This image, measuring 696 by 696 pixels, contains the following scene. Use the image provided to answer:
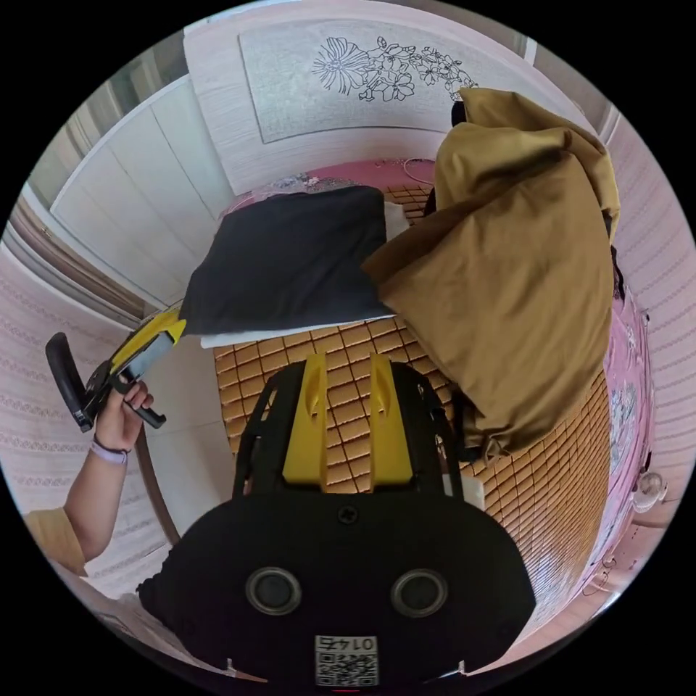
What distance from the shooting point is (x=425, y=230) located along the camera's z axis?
0.12 meters

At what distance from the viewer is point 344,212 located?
1.045 feet

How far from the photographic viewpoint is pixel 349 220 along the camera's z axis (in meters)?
0.32

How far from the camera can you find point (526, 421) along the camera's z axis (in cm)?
19.2
